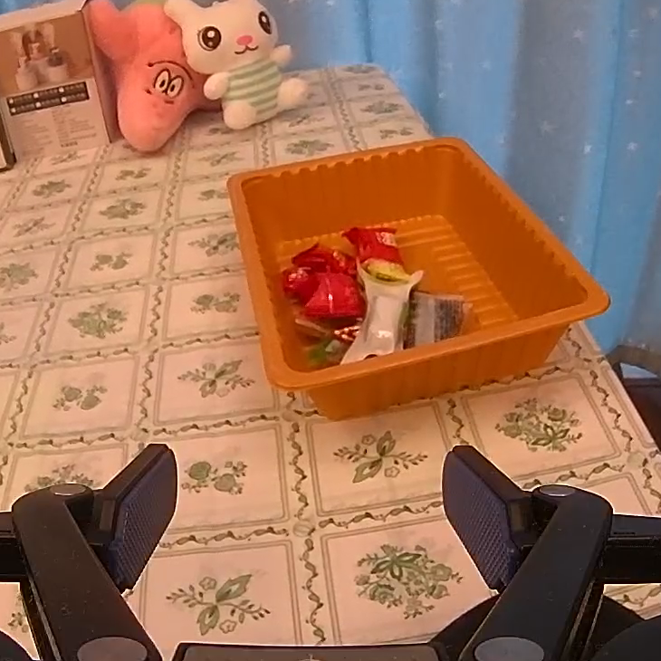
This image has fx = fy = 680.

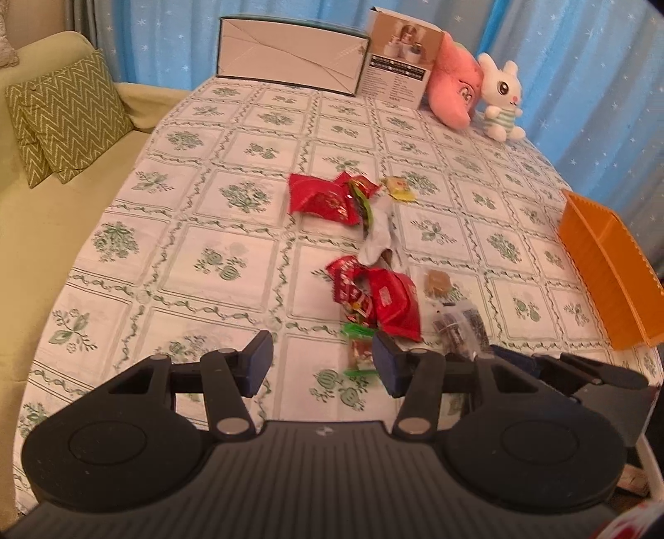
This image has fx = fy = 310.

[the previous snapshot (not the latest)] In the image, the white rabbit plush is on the left.
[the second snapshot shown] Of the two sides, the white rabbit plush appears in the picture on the right.
